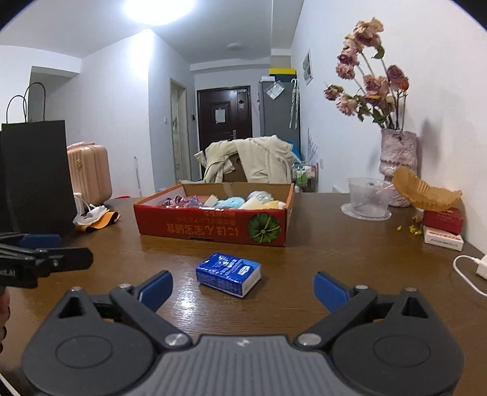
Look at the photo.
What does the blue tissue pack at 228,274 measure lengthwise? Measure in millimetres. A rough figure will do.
Looks like 82 mm.

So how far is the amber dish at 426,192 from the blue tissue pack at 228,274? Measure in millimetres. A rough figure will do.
I get 575 mm.

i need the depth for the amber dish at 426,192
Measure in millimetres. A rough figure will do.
It's about 477 mm away.

